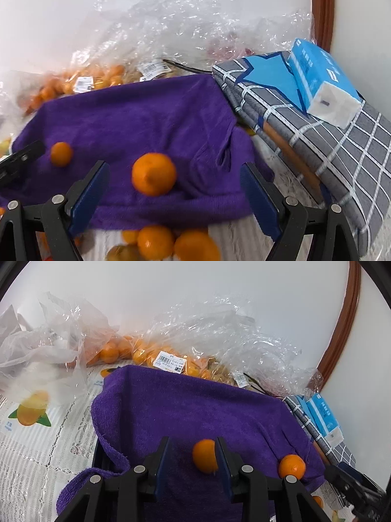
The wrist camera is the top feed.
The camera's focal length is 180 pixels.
With the gripper opened to 3 cm, will the bigger orange at pixel column 153, row 173 fit between the fingers? (Y/N)
N.
